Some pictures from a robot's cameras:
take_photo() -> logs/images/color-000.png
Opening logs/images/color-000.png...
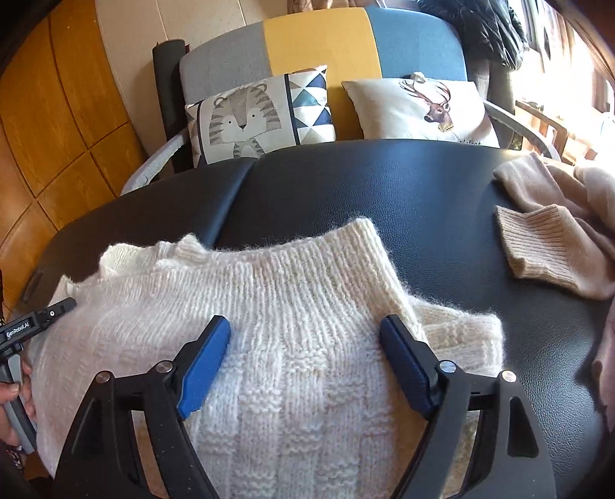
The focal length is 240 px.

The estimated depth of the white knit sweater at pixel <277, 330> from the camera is 0.111 metres.
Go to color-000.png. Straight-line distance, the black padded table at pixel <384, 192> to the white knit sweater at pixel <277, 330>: 0.184 metres.
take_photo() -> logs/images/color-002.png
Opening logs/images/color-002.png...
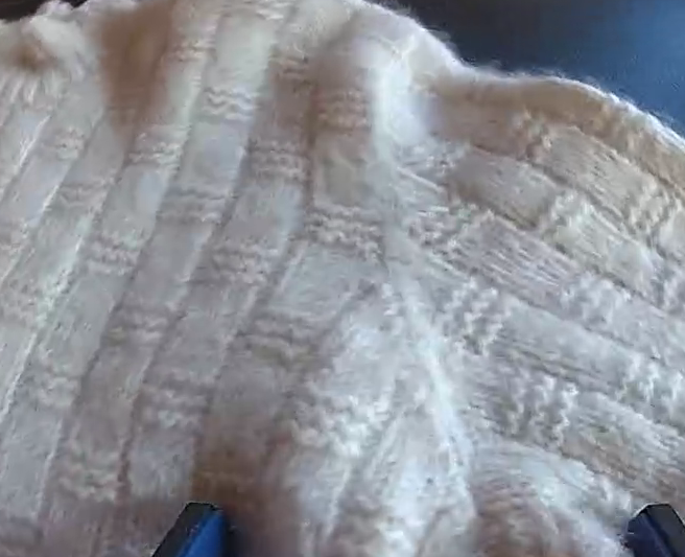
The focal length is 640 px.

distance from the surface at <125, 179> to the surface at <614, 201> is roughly 0.134 metres
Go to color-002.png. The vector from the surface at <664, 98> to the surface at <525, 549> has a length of 0.157 metres.
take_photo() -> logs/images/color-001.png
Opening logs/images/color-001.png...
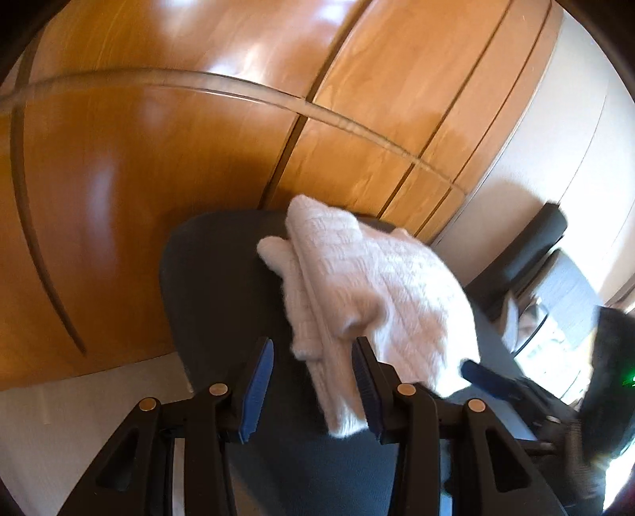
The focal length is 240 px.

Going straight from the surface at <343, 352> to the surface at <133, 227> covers 0.267 metres.
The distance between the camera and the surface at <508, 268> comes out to 0.785 metres.
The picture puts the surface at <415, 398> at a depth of 0.067 metres.
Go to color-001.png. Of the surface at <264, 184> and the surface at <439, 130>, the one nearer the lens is the surface at <264, 184>.
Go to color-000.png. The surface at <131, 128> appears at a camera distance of 0.958 metres.
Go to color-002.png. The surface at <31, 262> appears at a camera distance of 0.161 metres.
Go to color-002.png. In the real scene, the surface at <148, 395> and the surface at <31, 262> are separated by 0.058 metres, point to point.
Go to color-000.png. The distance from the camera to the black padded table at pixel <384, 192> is 0.229 metres.
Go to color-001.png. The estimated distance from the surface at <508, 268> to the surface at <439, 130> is 0.695 metres.
